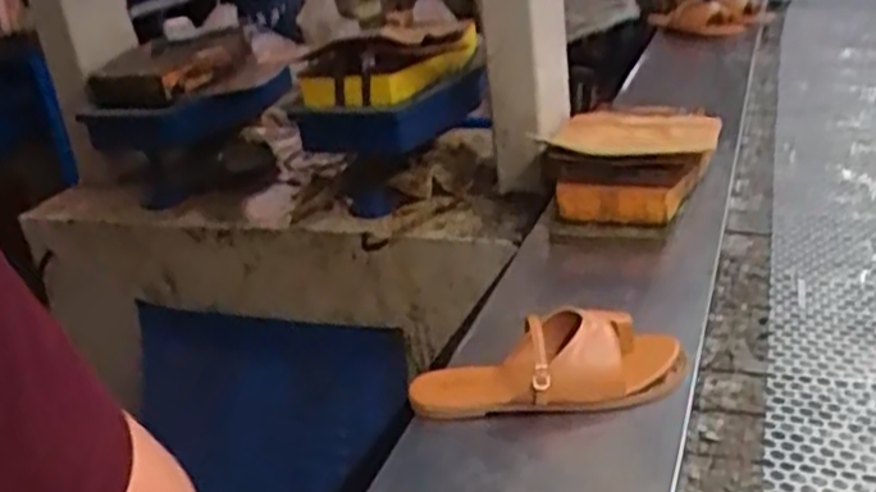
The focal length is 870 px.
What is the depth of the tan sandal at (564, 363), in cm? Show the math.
Endpoints: (413, 379), (687, 363)
Actual size ≈ 25.4 cm
Size in the image = √((687 - 413)² + (379 - 363)²) = 274 px
Distance = focal length · actual size / size in the image = 870 · 25.4 / 274 = 80.6 cm
